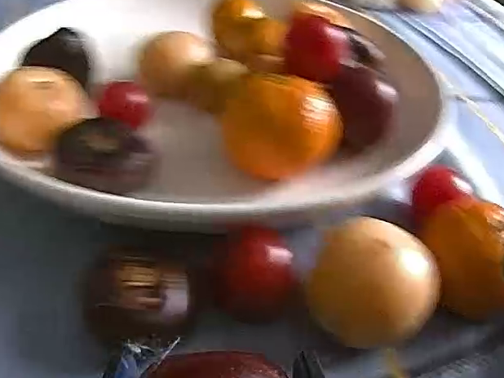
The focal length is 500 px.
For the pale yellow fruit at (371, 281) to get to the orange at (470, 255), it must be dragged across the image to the right.
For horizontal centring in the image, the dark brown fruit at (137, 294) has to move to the right.
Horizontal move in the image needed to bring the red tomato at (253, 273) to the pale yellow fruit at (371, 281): right.
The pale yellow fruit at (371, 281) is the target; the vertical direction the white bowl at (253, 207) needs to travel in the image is down.
